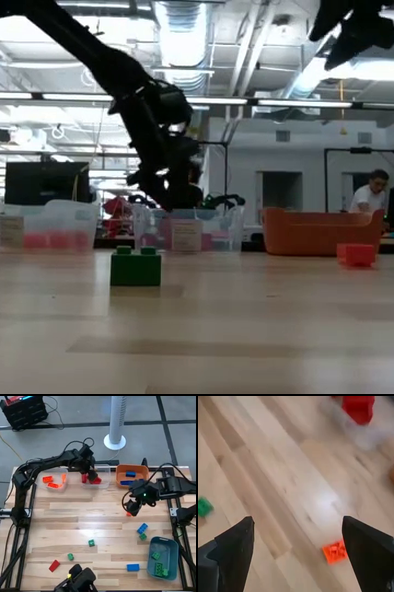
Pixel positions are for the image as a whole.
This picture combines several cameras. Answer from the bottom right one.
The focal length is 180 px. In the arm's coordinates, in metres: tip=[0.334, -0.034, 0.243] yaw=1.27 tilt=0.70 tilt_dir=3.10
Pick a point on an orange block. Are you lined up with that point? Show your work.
Orange block: at (337, 551)
Spot straight below the gripper: (312, 544)
Gap right in the picture ≈ 0.041 m
Gap up in the picture ≈ -0.014 m
Picture right, in the arm's axes = (cos(yaw), sin(yaw)) = (cos(1.27), sin(1.27)) = (0.296, 0.955)
Picture up, in the arm's axes = (-sin(yaw), cos(yaw)) = (-0.955, 0.296)
Move = gap right × picture right + gap up × picture up = 0.041 × (0.296, 0.955) + (-0.014) × (-0.955, 0.296) = (0.026, 0.035) m
New position = tip + move = (0.334, -0.034) + (0.026, 0.035) = (0.360, 0.001) m
Distance to move = √(0.026² + 0.035²) = 0.044 m
Lined up (within 0.02 m)? 0.044 ≥ 0.02, so no
